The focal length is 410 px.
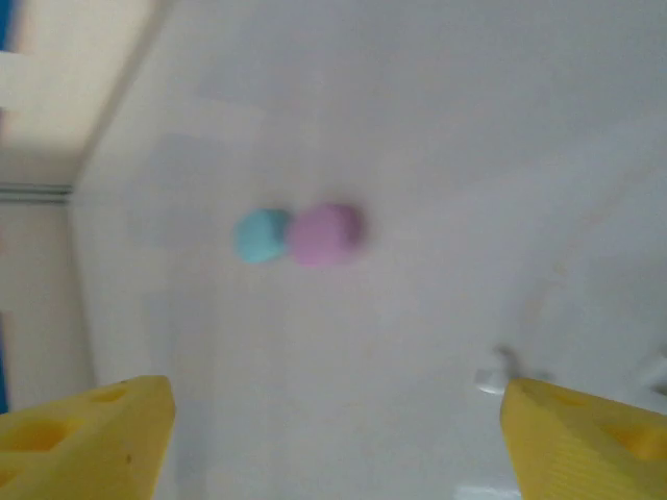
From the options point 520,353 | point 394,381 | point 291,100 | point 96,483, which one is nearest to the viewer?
point 96,483

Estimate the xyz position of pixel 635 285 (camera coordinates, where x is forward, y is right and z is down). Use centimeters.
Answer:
(17.9, 13.5, 1.7)

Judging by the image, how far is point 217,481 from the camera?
1.509ft

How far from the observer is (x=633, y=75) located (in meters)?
0.18

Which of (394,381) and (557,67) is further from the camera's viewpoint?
(394,381)

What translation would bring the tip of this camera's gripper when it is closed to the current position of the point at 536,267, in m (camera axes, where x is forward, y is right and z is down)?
(0.114, 0.104, -0.025)

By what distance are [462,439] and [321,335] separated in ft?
0.42

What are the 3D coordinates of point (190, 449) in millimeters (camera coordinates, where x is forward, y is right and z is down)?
(506, -175, 251)

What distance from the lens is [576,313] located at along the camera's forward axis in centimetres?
19.6

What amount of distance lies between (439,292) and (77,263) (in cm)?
86.3

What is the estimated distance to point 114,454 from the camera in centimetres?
7.0

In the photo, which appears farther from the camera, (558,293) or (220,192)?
(220,192)

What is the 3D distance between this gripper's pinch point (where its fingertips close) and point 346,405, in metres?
0.23

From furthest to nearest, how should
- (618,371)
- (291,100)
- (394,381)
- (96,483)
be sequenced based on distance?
(291,100) → (394,381) → (618,371) → (96,483)

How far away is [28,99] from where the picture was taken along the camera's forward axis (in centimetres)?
60.6

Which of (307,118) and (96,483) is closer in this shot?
(96,483)

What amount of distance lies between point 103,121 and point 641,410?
809 millimetres

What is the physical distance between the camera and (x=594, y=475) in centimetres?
6.2

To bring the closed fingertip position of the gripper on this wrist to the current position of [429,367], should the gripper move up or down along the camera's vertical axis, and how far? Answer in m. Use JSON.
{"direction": "down", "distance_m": 0.040}

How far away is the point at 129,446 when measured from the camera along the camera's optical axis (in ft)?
0.25

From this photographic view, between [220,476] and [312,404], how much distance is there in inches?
8.08

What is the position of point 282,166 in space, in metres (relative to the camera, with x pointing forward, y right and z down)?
(0.346, -0.040, -0.070)

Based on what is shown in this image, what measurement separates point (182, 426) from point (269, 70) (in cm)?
43.6

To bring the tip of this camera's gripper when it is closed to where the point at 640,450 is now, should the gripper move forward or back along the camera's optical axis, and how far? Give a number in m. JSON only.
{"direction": "back", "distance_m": 0.024}

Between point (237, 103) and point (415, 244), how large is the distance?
23.6cm

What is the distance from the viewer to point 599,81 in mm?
184

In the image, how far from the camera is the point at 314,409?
13.21 inches
